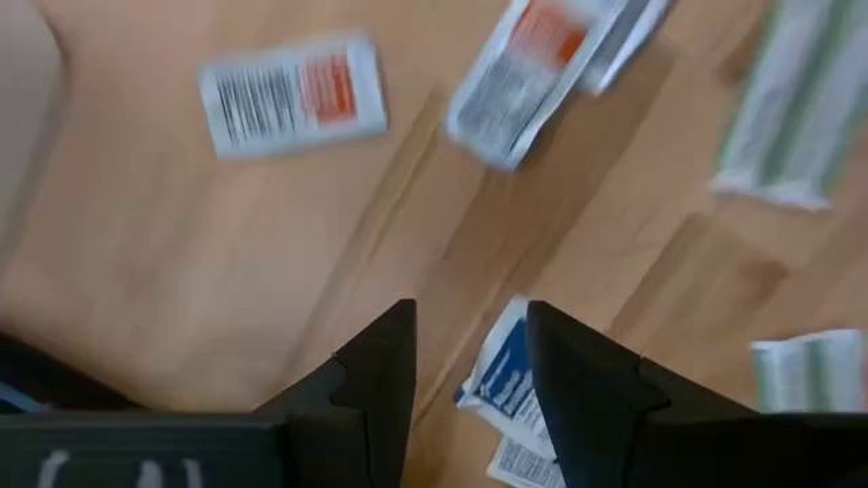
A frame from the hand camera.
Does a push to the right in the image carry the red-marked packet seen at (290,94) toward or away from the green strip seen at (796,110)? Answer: Toward.
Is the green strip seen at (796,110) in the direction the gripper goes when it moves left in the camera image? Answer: No.
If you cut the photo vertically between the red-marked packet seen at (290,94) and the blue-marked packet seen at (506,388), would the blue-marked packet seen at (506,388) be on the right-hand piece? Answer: Yes.
